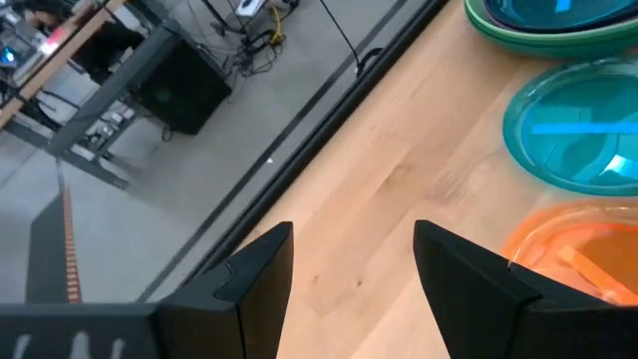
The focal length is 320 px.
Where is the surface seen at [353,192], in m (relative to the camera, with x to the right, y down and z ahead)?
(0.039, 0.012, 0.395)

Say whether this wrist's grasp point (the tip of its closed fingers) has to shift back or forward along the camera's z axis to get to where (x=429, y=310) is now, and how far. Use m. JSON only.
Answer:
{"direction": "forward", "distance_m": 0.181}

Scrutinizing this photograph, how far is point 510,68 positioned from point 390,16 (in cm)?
215.4

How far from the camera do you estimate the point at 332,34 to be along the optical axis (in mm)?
2457

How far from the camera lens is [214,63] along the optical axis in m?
2.60

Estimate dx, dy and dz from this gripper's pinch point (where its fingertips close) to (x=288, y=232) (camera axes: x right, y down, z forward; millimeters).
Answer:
(-20, -4, -13)

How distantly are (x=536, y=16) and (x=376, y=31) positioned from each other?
2073 mm

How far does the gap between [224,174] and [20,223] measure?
9.231 feet

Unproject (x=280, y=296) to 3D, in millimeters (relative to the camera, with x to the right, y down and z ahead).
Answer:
(-11, 31, 87)

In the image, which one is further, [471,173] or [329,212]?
[329,212]

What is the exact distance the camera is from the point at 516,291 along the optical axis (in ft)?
0.20

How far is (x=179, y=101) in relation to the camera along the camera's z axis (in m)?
2.44

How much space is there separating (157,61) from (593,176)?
2541 millimetres

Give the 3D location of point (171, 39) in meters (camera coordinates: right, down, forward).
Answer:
(-1.057, -1.013, 2.259)

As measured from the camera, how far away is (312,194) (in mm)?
424

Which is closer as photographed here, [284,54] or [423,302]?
[423,302]

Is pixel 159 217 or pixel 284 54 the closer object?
pixel 159 217

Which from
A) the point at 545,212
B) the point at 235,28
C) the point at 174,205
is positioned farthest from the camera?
the point at 235,28

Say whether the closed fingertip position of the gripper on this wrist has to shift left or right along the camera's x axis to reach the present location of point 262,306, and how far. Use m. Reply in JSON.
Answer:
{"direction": "left", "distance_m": 0.023}

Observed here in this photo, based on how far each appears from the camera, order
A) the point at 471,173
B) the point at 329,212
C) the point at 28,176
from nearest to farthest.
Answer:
1. the point at 471,173
2. the point at 329,212
3. the point at 28,176

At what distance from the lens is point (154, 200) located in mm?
2426

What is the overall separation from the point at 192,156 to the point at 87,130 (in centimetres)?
83.0

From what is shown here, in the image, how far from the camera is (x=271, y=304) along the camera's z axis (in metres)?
0.08

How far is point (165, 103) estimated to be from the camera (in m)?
2.38

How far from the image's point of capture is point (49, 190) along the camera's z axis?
11.301 feet

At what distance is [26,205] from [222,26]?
292.0 centimetres

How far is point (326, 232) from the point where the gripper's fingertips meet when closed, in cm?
27.8
